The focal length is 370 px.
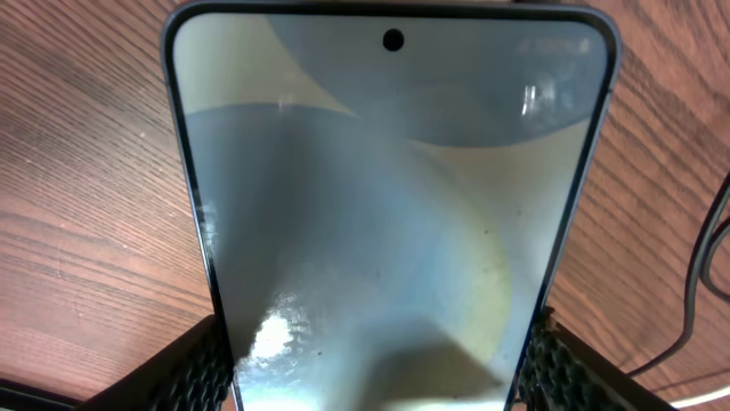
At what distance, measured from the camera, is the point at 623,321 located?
285mm

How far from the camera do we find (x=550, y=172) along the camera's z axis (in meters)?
0.069

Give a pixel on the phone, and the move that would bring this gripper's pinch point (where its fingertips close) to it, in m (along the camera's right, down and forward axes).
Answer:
(388,206), offset (0.005, -0.034, -0.024)

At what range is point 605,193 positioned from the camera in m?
0.209

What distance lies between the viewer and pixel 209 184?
70 millimetres

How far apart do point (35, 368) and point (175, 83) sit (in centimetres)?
36.0

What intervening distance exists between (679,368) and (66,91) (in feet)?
1.611

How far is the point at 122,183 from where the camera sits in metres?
0.193

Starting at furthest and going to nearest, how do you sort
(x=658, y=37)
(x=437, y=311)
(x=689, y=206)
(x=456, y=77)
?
(x=689, y=206), (x=658, y=37), (x=437, y=311), (x=456, y=77)

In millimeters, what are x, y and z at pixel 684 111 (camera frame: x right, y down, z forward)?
(156, -47, 180)

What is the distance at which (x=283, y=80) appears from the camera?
62 mm

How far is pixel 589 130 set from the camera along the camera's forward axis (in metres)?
0.066

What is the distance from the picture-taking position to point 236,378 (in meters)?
0.094

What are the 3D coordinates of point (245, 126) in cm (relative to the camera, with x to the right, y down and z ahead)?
(-2.1, -1.4, 6.5)

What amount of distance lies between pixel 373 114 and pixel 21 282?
287 millimetres

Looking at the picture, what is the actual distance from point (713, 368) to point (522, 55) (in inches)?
17.07

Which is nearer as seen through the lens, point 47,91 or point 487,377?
point 487,377

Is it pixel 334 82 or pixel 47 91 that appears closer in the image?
pixel 334 82
